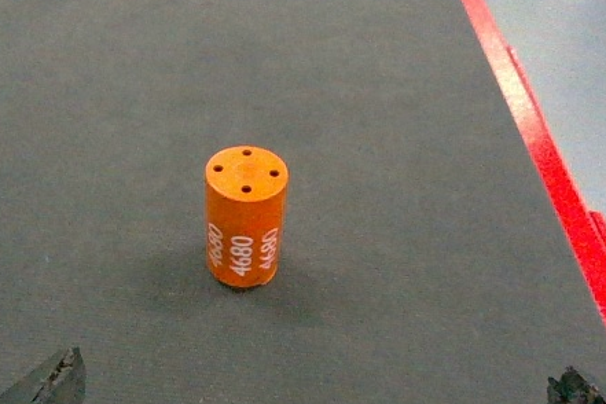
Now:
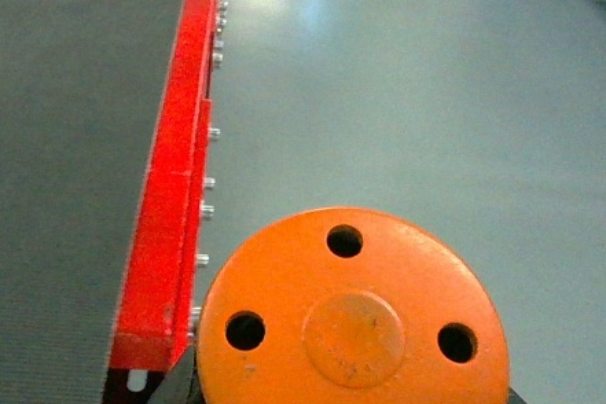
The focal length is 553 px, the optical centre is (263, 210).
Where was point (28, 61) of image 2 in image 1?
[400, 170]
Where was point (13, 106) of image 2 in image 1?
[421, 228]
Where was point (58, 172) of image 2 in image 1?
[513, 312]
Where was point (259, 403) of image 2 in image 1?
out of view
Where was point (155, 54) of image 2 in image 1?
[512, 156]
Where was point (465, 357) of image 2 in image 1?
on the gripper
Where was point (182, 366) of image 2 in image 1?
on the gripper
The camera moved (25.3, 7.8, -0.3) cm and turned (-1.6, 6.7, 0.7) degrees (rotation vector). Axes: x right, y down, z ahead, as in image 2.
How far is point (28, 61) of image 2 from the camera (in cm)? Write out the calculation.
In image 1: (400, 170)
Lens distortion: small
With the camera's turn undone = (400, 170) rotated by (1.6, -6.7, -0.7) degrees = (333, 154)
Parallax in x = 333 - 28 = 305 px
Pixels from centre = 333 - 263 = 70 px
Depth = (focal length * move right - pixels from centre * move ahead) / parallax = (553 * 25.3 - 70 * (-0.3)) / 305 = (13990.9 - (-21)) / 305 = 14011.9 / 305 = 45.9 cm
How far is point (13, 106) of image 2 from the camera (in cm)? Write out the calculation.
In image 1: (421, 228)
Lens distortion: small
With the camera's turn undone = (421, 228) rotated by (1.6, -6.7, -0.7) degrees = (353, 211)
Parallax in x = 353 - 13 = 340 px
Pixels from centre = 353 - 263 = 90 px
Depth = (focal length * move right - pixels from centre * move ahead) / parallax = (553 * 25.3 - 90 * (-0.3)) / 340 = (13990.9 - (-27)) / 340 = 14017.9 / 340 = 41.2 cm
